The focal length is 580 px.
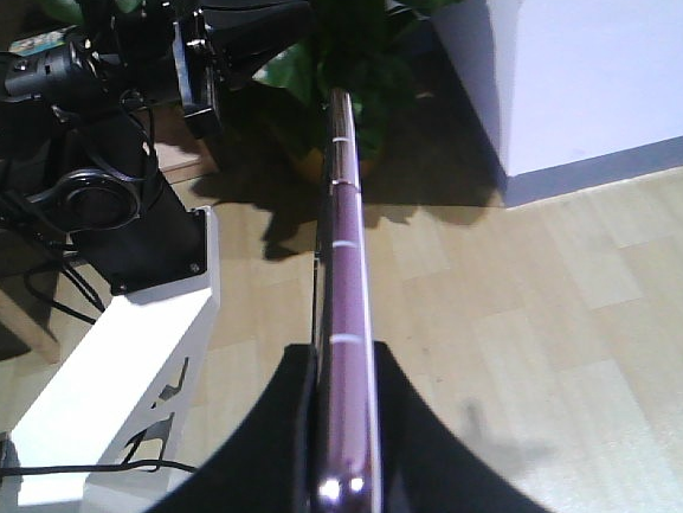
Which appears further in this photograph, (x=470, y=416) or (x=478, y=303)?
(x=478, y=303)

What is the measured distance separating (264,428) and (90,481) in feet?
1.46

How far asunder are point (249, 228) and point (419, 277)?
1.647ft

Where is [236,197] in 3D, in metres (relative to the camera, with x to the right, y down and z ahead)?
(-0.303, -0.172, 1.682)

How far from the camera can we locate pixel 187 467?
0.68 metres

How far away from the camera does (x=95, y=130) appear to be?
1.343ft

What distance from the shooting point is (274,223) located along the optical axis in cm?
159.4

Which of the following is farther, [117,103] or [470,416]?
[470,416]

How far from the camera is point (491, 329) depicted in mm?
1290

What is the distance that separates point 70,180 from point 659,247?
4.299ft

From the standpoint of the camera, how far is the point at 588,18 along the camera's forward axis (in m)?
1.08

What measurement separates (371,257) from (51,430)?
0.99 metres

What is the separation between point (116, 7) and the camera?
36.6 centimetres

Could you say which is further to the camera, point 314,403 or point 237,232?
point 237,232

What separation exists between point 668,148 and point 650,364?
0.54 meters

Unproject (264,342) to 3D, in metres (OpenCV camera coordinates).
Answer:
(-0.180, 0.203, 1.379)

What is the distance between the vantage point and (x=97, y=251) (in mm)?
463

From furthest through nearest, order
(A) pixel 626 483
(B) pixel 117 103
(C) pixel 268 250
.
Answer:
(C) pixel 268 250 > (A) pixel 626 483 > (B) pixel 117 103

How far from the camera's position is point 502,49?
118.8cm

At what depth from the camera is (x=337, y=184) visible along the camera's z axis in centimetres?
14.2

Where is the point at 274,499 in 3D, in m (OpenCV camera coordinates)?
(-0.007, 0.027, 0.066)

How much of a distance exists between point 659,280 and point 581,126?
378 millimetres

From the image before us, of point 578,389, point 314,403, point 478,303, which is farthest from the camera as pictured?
point 478,303
